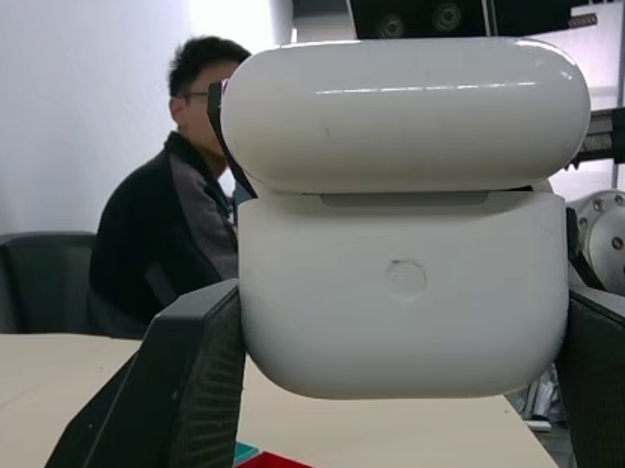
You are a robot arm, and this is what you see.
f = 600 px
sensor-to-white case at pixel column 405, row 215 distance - 8.9 cm.
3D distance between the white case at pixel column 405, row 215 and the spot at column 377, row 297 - 1.3 cm.
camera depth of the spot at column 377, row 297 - 8.7 cm.
